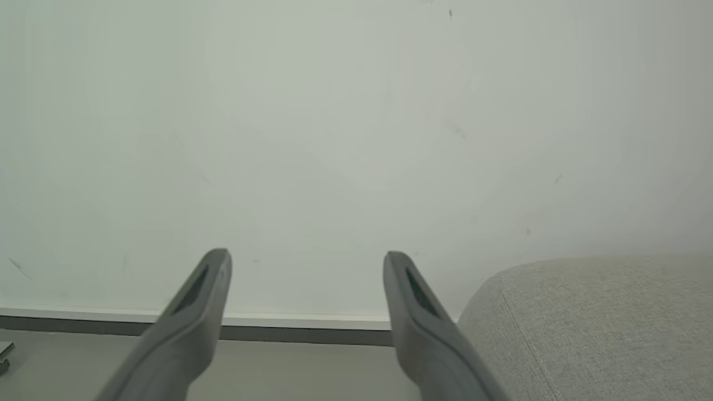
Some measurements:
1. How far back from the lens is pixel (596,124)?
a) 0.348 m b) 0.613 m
b
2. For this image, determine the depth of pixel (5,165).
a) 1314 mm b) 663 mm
b
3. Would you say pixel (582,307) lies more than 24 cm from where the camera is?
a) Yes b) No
a
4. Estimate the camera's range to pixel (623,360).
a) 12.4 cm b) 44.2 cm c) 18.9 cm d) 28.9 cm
d
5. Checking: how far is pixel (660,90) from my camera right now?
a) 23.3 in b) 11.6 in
a
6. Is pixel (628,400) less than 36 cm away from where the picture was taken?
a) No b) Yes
b
